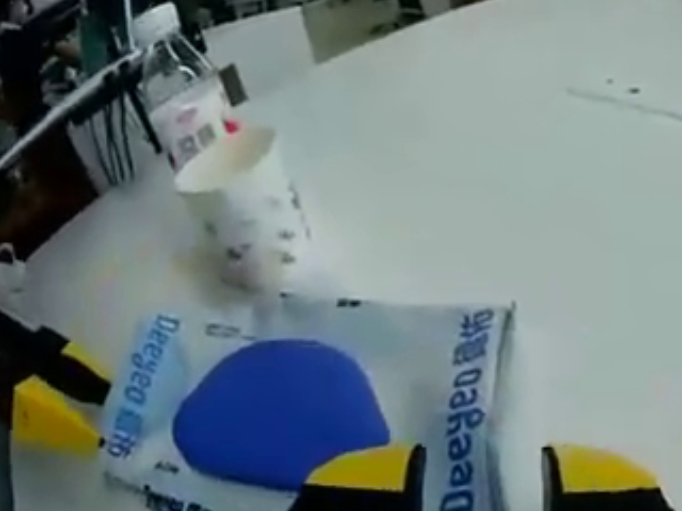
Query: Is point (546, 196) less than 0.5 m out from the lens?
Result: Yes.
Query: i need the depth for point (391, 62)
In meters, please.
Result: That's 0.575 m.
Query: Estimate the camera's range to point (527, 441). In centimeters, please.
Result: 14.6 cm or so.
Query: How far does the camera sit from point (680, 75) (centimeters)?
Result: It's roughly 31.9 cm from the lens.
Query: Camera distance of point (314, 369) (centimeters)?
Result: The camera is 19.7 cm from point (314, 369).
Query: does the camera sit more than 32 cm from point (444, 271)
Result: No.
